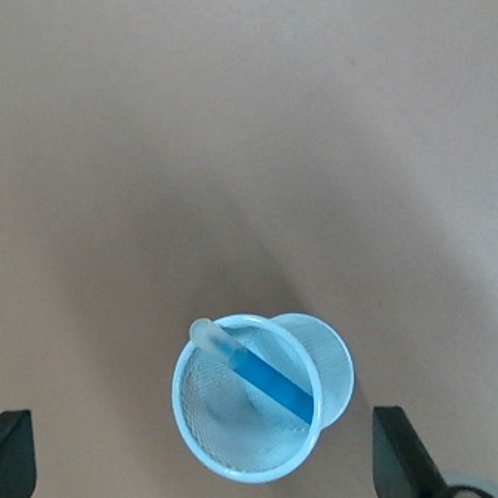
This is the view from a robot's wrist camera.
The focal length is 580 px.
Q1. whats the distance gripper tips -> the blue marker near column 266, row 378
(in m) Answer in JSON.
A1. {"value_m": 0.177}

